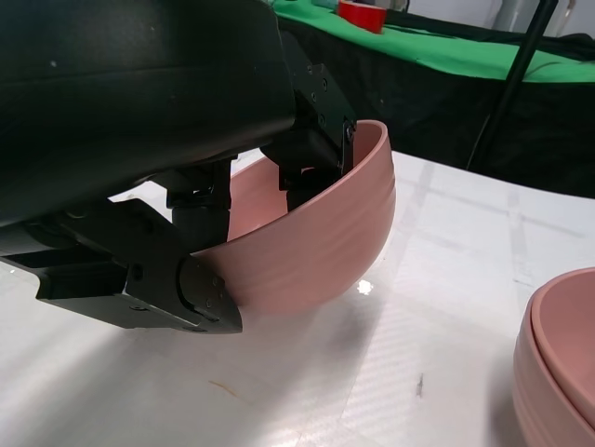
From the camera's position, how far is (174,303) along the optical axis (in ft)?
0.318

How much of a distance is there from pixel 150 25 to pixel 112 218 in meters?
0.043

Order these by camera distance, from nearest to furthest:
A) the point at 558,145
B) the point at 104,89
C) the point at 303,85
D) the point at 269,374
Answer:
the point at 104,89
the point at 303,85
the point at 269,374
the point at 558,145

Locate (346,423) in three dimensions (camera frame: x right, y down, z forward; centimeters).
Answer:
(1.9, 8.8, 16.1)

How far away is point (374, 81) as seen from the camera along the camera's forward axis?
644mm

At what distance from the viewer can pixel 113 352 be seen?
0.578ft

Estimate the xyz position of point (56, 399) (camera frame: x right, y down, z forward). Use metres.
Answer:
(-0.104, 0.074, 0.154)

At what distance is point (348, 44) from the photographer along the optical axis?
25.17 inches

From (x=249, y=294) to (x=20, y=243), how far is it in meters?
0.075

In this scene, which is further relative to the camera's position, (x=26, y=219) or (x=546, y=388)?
(x=546, y=388)

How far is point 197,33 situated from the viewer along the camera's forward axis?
6.5 cm

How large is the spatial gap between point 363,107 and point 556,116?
32.8 cm

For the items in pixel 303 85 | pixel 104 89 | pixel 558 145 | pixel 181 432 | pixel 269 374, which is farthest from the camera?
pixel 558 145

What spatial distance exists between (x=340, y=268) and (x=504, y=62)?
67.4 cm

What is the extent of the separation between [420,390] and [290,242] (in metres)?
0.114

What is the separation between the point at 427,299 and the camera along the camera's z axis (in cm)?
24.0

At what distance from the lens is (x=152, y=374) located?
0.556 feet

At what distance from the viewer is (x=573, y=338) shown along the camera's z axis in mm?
179

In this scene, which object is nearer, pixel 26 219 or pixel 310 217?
pixel 26 219

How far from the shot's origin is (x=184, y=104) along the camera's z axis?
0.063m

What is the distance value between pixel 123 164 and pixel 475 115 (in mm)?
699

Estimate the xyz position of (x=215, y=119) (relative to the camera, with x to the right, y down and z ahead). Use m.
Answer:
(-0.016, -0.019, 0.069)

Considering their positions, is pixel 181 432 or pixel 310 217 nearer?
pixel 310 217
